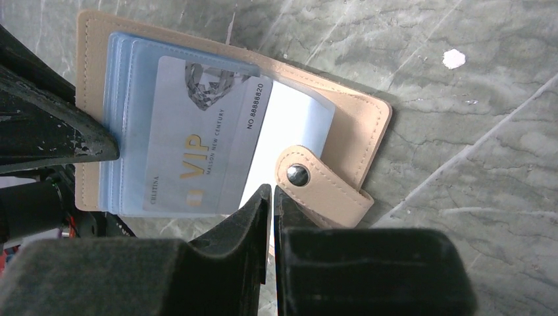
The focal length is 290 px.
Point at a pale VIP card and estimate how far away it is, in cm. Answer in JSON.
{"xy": [212, 100], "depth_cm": 13.6}
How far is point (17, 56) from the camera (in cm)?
12.0
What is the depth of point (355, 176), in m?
0.127
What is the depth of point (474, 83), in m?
0.101
